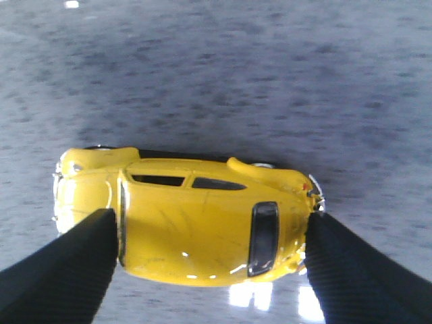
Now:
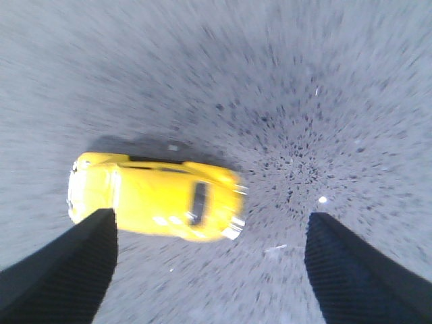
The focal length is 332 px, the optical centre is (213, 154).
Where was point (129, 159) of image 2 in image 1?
moved
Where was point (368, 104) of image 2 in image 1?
out of view
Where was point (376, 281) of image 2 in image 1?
on the gripper
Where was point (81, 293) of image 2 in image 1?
on the gripper
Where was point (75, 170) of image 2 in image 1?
moved
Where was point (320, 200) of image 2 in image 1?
out of view
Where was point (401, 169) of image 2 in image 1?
out of view
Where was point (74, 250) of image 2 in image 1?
on the gripper
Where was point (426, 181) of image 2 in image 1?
out of view
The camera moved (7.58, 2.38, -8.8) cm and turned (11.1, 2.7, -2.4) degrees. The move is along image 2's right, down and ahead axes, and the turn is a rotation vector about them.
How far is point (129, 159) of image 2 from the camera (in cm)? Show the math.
Match in image 1: it moved, so can't triangulate
Depth ≈ 20.4 cm
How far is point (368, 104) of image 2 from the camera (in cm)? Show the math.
Match in image 1: out of view, so can't triangulate
Depth ≈ 20.3 cm
